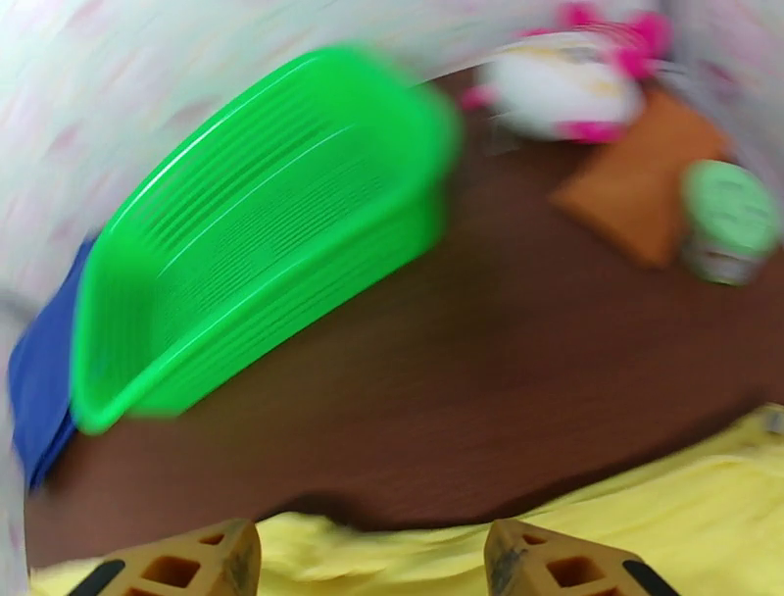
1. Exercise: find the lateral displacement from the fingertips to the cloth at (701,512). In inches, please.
right 6.8
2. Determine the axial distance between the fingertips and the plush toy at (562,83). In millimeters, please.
222
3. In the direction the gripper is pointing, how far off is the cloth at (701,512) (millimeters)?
32
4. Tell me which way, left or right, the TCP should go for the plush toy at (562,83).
right
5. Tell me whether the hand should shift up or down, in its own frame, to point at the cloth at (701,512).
down
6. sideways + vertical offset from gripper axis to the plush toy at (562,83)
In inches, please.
right 4.8, up 5.1
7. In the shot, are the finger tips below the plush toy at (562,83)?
yes
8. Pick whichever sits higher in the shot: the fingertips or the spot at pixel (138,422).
the spot at pixel (138,422)
